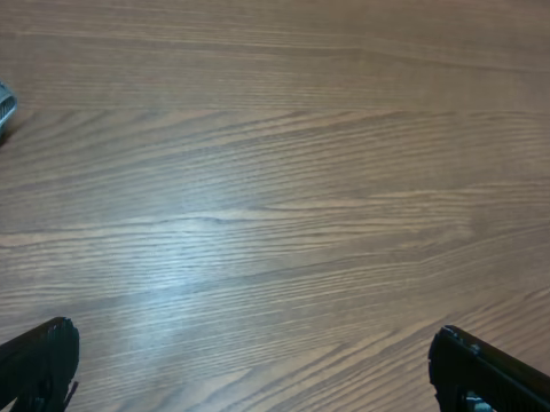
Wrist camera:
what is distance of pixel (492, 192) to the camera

0.570 m

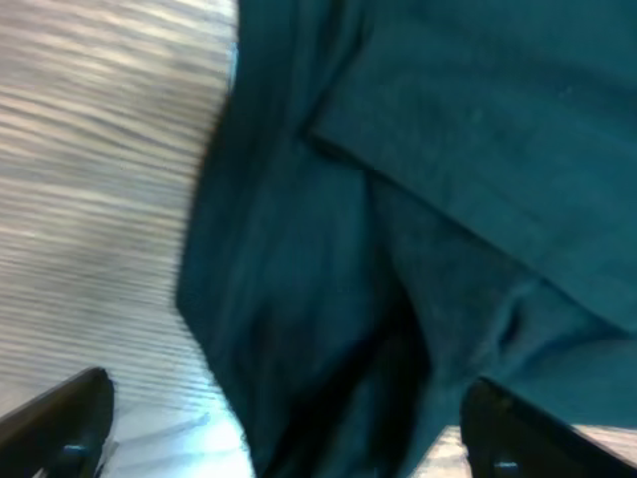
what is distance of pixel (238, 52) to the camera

0.148 m

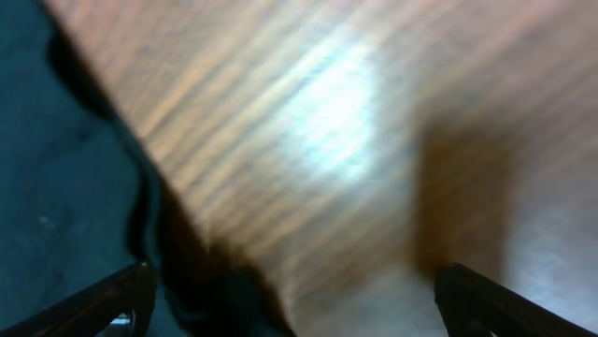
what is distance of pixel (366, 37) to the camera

0.092 m

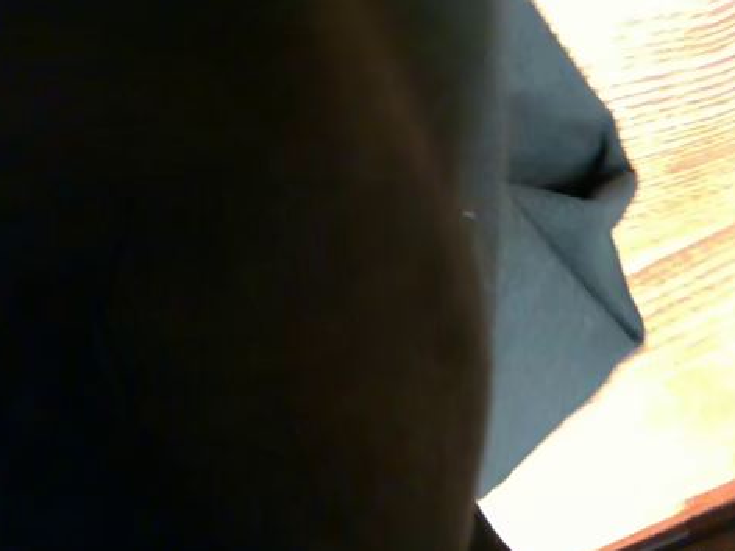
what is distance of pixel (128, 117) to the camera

0.141 m

